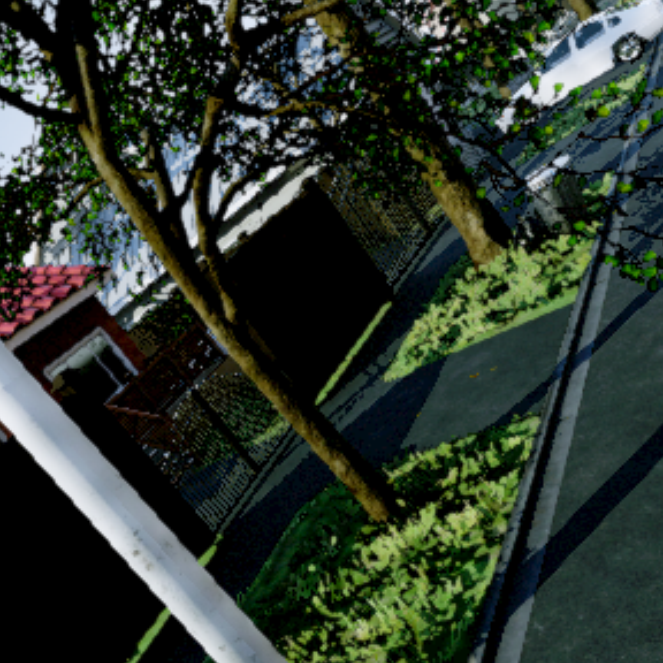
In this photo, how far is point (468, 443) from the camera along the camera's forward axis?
6863 mm

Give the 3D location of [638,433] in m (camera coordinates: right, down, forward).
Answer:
(2.14, 0.77, 5.35)

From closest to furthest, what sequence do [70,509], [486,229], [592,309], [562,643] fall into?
[562,643]
[70,509]
[592,309]
[486,229]

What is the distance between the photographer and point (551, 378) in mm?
7093

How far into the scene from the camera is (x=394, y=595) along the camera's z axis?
5270 mm

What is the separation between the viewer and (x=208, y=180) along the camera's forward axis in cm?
488

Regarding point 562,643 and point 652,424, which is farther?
point 652,424

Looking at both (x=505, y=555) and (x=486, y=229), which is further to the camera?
(x=486, y=229)

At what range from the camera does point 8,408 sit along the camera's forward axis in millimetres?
3461

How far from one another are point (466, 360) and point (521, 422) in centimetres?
218

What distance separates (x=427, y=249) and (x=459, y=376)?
8216mm

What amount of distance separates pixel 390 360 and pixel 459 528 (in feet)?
16.5

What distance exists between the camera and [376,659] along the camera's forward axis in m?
4.67

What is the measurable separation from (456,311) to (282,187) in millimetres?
14023

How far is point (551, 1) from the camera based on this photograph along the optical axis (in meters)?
3.14

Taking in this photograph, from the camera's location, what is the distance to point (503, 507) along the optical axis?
5.56 meters

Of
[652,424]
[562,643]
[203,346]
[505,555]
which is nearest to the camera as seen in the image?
[562,643]

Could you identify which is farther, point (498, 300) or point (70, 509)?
point (498, 300)

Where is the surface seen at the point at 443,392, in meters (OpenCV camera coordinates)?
(1.21, 0.73, 8.30)

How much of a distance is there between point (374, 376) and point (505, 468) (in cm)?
449

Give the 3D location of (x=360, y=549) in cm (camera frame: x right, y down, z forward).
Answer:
(25, 190, 618)

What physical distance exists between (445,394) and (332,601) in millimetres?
3167

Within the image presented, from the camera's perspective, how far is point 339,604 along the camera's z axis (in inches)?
219
